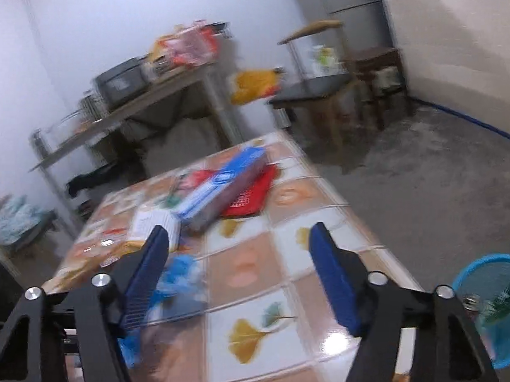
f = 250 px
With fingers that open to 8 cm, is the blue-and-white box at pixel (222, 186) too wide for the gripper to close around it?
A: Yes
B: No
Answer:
B
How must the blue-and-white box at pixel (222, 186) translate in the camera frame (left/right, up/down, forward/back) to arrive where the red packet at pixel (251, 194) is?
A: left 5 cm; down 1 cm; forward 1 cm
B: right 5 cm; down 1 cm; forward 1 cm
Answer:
B
